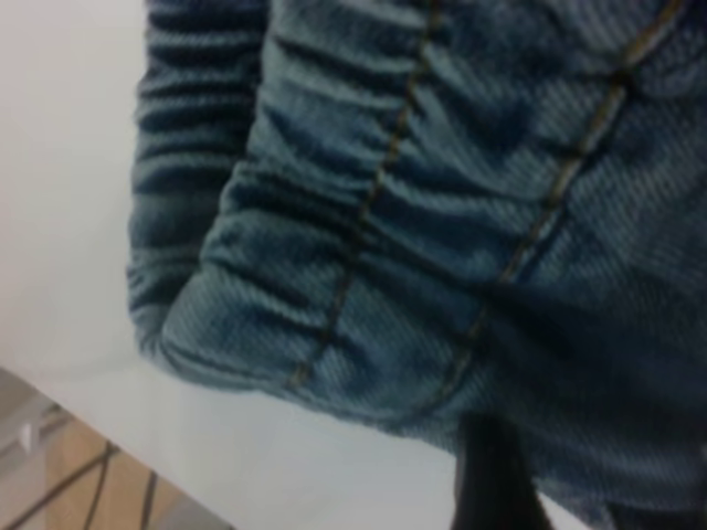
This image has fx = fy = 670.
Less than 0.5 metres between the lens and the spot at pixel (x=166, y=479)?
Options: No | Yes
Yes
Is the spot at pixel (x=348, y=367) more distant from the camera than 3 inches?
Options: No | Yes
Yes
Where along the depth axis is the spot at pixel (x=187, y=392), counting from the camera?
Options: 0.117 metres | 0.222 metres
0.222 metres
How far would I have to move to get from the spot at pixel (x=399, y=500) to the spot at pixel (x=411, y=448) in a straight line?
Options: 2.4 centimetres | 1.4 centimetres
2.4 centimetres
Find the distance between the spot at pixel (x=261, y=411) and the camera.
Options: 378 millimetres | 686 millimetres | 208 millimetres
208 millimetres
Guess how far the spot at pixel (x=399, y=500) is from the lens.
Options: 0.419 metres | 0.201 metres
0.201 metres
